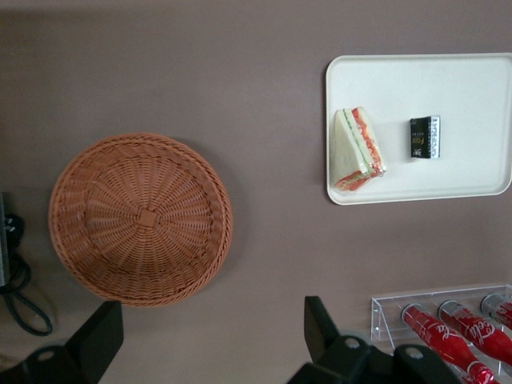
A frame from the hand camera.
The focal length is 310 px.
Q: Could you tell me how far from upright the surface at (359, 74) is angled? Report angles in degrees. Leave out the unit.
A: 89
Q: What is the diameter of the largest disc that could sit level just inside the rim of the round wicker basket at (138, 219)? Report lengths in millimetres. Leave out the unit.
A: 274
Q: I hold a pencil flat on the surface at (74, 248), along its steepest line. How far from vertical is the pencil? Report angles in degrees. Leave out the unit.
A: 29
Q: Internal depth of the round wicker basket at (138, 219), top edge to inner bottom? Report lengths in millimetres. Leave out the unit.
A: 45
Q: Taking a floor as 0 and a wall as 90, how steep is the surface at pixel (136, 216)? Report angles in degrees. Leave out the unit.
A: 2
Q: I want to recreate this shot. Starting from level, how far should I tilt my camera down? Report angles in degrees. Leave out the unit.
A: 80
